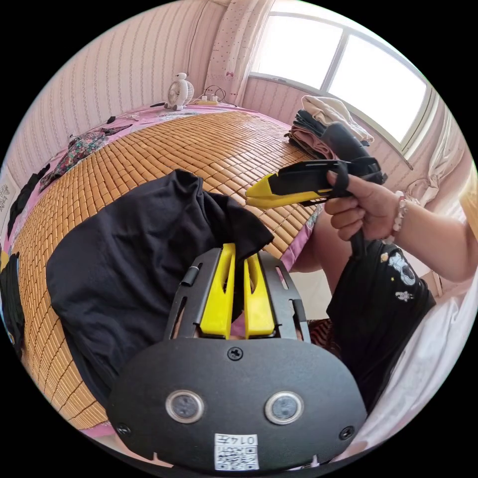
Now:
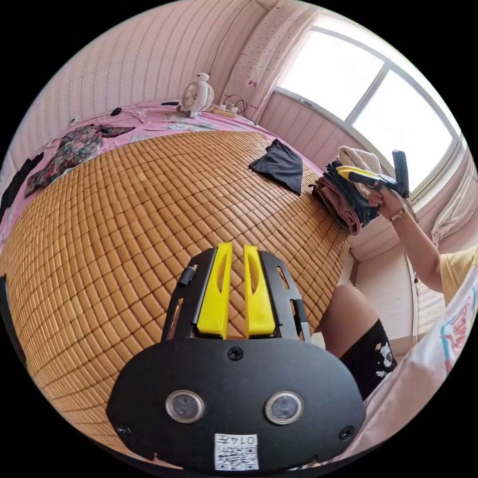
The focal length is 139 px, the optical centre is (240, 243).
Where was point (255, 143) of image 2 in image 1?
[235, 118]
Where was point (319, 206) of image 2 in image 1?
[296, 149]
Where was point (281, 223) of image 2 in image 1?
[257, 155]
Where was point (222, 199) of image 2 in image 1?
[206, 147]
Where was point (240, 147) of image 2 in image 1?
[221, 120]
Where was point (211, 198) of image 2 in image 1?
[198, 147]
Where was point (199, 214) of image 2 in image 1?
[189, 154]
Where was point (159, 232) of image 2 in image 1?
[159, 167]
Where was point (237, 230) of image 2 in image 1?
[218, 158]
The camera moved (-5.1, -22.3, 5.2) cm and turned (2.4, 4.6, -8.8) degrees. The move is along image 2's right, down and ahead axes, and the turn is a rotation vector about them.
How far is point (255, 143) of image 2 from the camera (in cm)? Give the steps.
In image 1: (235, 118)
Lens distortion: too large to triangulate
Estimated depth ≈ 67.8 cm
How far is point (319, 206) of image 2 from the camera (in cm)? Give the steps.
In image 1: (296, 149)
Lens distortion: too large to triangulate
Estimated depth ≈ 54.1 cm
